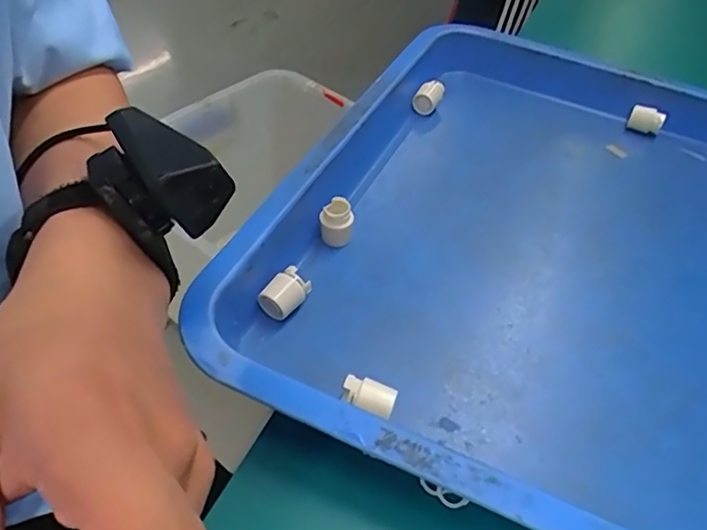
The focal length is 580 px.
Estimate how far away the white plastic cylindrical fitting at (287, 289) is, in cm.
33.9
